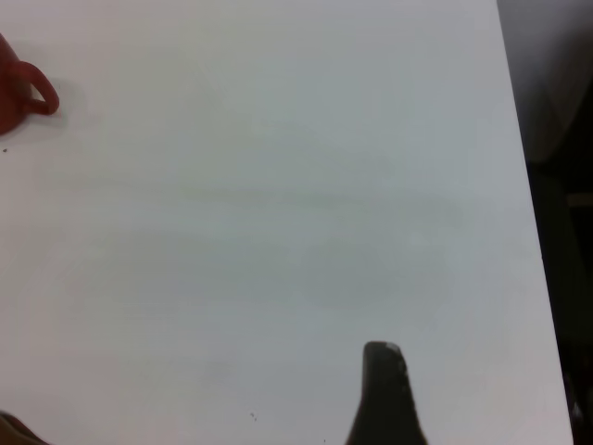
Query: Along the viewing direction, how far away is pixel (224, 220) in centimeters? Leave out the unit.
Result: 53.8
Query: Camera distance of pixel (378, 28) in centimeters? Leave out the unit.
Result: 66.8
Query: closer to camera: pixel (79, 357) or pixel (509, 211)?
Result: pixel (79, 357)
Query: Tell me how far into the scene pixel (493, 265) sits, measured from the camera. Answer in centimeters. Leave out the unit.
Result: 52.5
Query: Estimate the real-world distance between pixel (224, 220) and pixel (509, 211). Answer in centimeters. Leave out the unit.
Result: 27.6
Query: Which sits further from the lens, pixel (520, 80) or pixel (309, 189)?
Result: pixel (520, 80)
